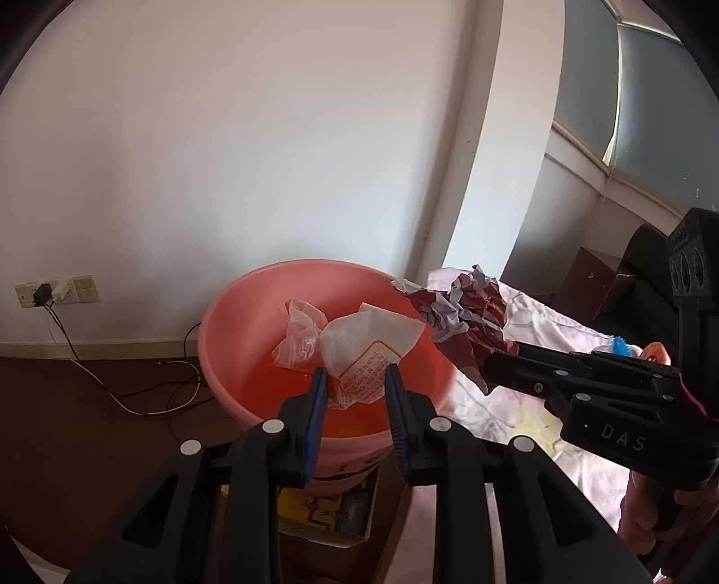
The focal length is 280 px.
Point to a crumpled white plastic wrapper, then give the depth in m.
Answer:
(359,345), 0.126 m

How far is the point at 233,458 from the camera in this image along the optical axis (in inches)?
2.71

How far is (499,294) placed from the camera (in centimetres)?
16.6

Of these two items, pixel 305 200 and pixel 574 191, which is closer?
pixel 305 200

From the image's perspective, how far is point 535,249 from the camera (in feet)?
4.01

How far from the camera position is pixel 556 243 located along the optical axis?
1248 mm

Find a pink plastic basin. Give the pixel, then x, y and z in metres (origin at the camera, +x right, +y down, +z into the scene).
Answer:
(250, 310), at (-0.117, 0.007, 0.286)

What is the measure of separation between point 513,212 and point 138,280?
1.09 m

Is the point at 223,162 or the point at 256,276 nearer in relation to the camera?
the point at 256,276

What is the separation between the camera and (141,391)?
0.61 meters

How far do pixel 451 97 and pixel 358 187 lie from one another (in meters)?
0.37

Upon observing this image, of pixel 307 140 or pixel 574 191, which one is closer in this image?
pixel 307 140

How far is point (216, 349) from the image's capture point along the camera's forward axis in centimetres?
21.5

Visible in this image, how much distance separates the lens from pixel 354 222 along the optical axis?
710mm

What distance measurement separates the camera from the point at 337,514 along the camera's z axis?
28.8 centimetres

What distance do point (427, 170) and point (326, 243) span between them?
34.1 cm

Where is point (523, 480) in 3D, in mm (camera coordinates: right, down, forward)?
(43, 46, 52)

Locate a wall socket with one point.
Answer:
[53, 291]

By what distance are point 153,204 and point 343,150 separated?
476 mm

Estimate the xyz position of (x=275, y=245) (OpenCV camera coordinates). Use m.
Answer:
(-0.211, -0.151, 0.676)
